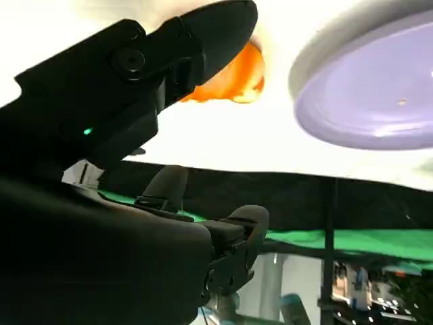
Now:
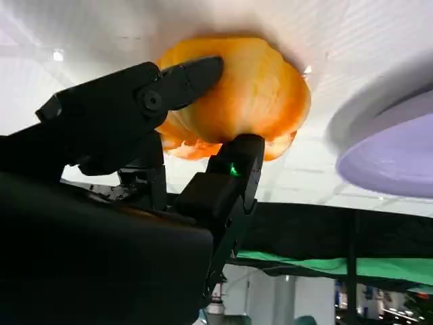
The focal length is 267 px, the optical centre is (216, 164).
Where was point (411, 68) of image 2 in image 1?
[338, 21]
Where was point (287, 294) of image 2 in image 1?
[274, 275]
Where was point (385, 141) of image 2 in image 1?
[334, 93]
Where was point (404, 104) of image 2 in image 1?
[335, 50]
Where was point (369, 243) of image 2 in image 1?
[347, 217]
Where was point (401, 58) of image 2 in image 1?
[329, 12]
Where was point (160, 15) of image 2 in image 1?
out of view
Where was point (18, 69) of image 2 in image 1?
[28, 24]
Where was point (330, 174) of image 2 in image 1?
[299, 134]
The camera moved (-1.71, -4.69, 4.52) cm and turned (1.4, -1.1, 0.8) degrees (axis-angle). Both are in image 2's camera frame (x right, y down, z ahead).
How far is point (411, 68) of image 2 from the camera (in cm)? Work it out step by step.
In image 1: (338, 21)
Lens distortion: small
Without the rotation = (338, 21) rotated by (-1.4, 1.1, -0.8) degrees = (341, 26)
Shift in x = 341 - 411 = -70 px
Pixels from centre = 341 - 216 = 125 px
Depth = (focal length * move right - pixels from centre * move ahead) / shift = (267 * (-1.71) - 125 * 4.52) / (-70) = (-456.57 - 565) / (-70) = -1021.57 / (-70) = 14.6 cm
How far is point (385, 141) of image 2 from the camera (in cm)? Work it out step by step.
In image 1: (334, 93)
Lens distortion: small
Without the rotation = (334, 93) rotated by (-1.4, 1.1, -0.8) degrees = (338, 98)
Shift in x = 338 - 385 = -47 px
Pixels from centre = 338 - 216 = 122 px
Depth = (focal length * move right - pixels from centre * move ahead) / shift = (267 * (-1.71) - 122 * 4.52) / (-47) = (-456.57 - 551.44) / (-47) = -1008.01 / (-47) = 21.4 cm
